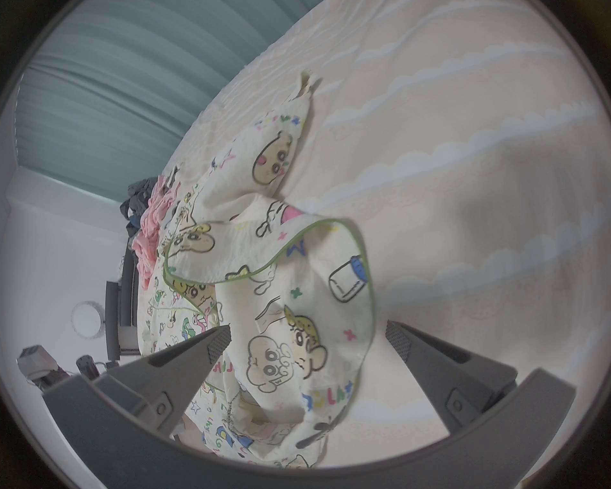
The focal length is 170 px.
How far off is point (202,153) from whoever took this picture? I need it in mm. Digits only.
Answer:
380
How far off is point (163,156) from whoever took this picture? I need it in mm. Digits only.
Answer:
1233
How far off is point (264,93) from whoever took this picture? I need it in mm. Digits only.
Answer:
261
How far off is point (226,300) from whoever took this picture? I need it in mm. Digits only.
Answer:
119
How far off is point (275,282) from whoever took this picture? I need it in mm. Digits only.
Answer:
130
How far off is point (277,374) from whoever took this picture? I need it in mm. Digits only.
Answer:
106
